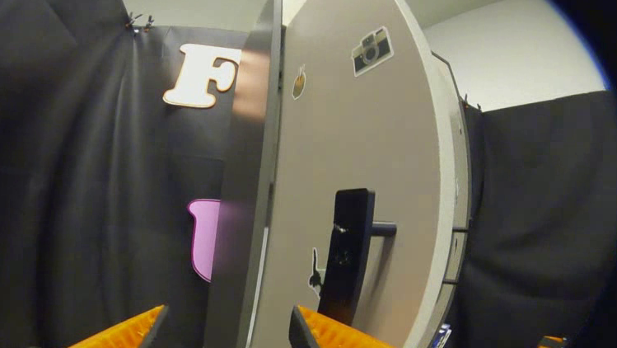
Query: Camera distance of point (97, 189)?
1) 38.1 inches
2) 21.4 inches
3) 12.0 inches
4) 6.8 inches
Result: 2)
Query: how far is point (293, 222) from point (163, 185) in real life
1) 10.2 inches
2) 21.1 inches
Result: 2)
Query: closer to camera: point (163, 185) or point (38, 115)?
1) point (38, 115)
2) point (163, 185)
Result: 1)
